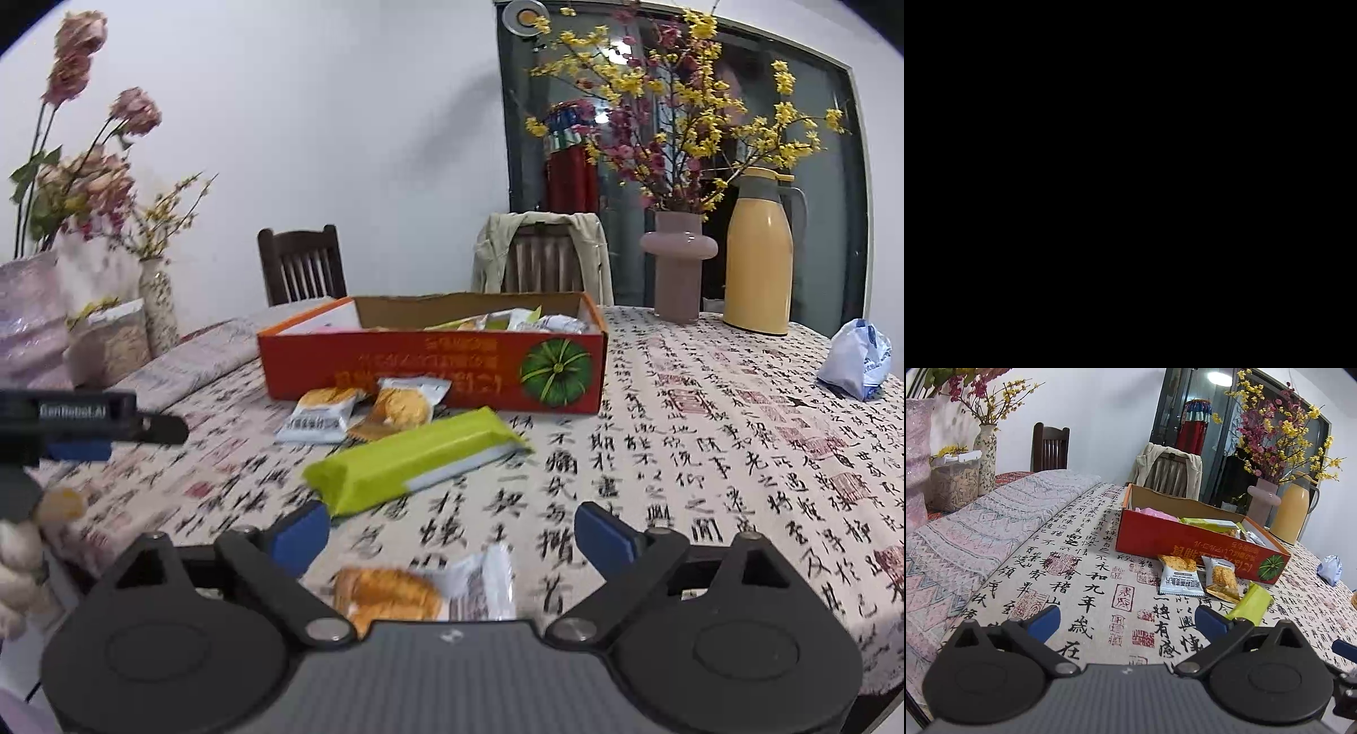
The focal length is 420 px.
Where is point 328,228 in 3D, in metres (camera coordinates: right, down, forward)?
(-0.448, -0.639, 1.353)

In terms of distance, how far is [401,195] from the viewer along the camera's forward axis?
1.898 meters

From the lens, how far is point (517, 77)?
1719 millimetres

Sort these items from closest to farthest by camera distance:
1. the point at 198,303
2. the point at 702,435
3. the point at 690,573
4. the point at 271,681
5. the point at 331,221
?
the point at 271,681
the point at 690,573
the point at 702,435
the point at 198,303
the point at 331,221

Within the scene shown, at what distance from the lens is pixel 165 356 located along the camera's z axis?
565 millimetres

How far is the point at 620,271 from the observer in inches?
84.22

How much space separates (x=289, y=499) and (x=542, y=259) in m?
1.467

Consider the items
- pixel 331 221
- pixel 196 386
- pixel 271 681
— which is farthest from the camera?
pixel 331 221

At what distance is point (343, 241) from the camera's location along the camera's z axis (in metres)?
1.492

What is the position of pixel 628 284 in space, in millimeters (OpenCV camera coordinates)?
(975, -685, 2136)

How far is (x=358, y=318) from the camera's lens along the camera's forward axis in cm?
58.6

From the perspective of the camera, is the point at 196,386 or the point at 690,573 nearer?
the point at 690,573

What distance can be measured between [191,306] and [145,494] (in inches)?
29.82

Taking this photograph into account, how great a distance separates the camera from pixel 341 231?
1.482 m

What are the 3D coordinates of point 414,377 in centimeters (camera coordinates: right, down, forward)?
(-3.3, -2.4, 35.5)

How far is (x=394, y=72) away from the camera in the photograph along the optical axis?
1639 mm

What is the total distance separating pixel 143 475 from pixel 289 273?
1.038 metres

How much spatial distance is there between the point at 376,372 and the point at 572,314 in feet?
0.932

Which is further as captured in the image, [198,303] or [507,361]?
[198,303]

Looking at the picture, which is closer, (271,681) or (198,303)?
(271,681)

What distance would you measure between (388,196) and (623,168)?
1554 mm

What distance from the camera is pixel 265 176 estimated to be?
101.4 cm

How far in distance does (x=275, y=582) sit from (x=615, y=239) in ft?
7.974
